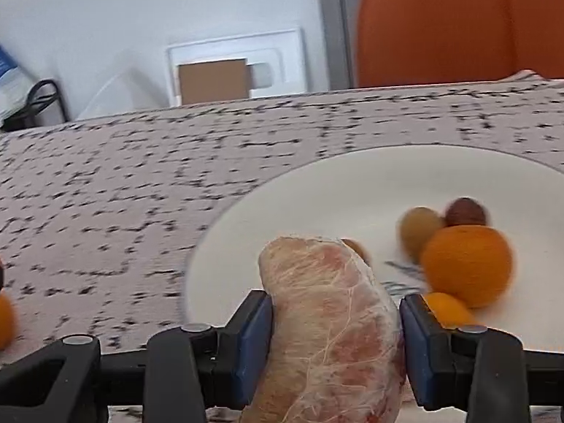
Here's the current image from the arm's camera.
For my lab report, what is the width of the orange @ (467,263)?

4.0 cm

